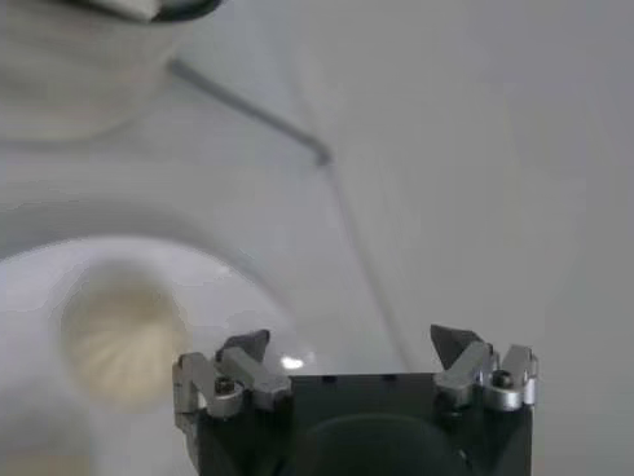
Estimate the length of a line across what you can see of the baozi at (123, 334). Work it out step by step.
True size ≈ 9.0 cm
Edges: (98, 398), (145, 279)
Apparent size = √((145 − 98)² + (398 − 279)²) = 128 px
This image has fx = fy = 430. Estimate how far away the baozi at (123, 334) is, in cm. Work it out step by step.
Depth = focal length × true size ÷ apparent size = 430 × 9.0 ÷ 128 = 30.2 cm
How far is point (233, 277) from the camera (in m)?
0.377
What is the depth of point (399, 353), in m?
0.525
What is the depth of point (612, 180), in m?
0.384
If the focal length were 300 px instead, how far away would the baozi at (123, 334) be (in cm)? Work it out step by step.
Depth = focal length × true size ÷ apparent size = 300 × 9.0 ÷ 128 = 21.1 cm
